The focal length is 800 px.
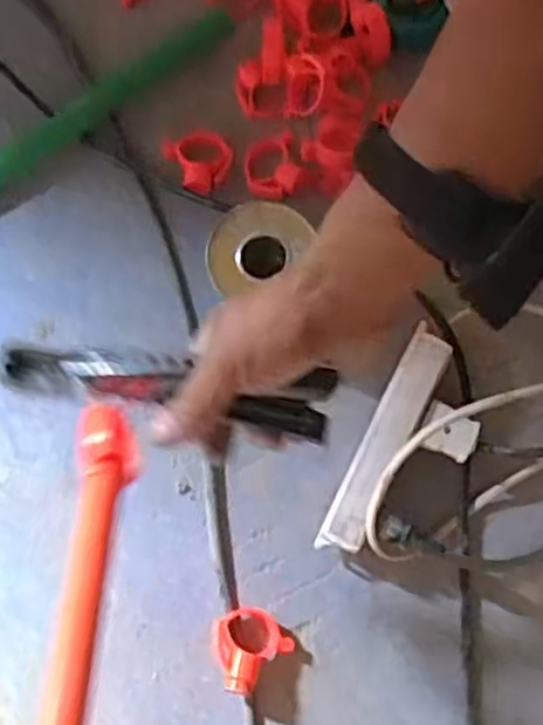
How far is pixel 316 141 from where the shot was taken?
2.134 ft

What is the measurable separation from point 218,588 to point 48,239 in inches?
12.58

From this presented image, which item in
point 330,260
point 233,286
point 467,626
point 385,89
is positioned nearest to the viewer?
point 330,260

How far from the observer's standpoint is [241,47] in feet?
2.255

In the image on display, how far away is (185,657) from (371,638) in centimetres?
14.3

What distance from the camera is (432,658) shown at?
623 millimetres

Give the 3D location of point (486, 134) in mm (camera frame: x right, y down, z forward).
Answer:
(91, -97, 337)

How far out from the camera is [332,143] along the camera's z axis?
657 millimetres

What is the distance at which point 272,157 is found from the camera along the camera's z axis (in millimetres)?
706

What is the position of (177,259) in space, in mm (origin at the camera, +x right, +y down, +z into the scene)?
(-82, -89, 690)

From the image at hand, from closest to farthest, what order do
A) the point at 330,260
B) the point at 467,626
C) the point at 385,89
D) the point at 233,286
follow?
1. the point at 330,260
2. the point at 233,286
3. the point at 467,626
4. the point at 385,89

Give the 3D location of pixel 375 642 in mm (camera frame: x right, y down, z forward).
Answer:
(79, 213, 625)

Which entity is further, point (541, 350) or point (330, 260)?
point (541, 350)

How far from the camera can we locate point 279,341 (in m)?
0.382

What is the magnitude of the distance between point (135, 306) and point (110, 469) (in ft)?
0.910

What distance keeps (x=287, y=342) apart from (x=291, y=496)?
11.01 inches

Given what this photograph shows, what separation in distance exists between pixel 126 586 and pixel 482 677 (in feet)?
0.919

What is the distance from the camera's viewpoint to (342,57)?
0.656m

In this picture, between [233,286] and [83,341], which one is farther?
[83,341]

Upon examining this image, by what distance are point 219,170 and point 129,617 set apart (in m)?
0.369

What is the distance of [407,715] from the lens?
2.025 ft

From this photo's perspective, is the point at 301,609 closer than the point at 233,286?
No

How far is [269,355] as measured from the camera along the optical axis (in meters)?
0.382
